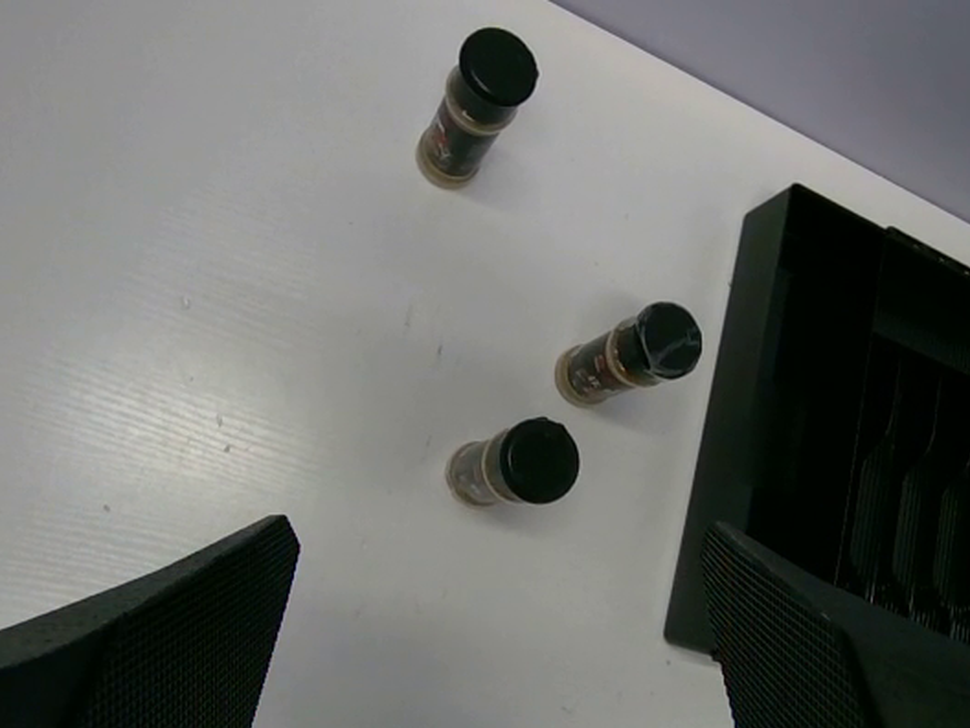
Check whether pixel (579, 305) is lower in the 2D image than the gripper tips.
No

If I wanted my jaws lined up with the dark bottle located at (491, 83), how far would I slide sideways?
Left: 1.3 centimetres

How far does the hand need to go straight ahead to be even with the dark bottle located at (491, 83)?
27.5 centimetres

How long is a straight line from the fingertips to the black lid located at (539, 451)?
18.9 centimetres

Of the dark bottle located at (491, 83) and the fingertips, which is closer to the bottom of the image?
The fingertips

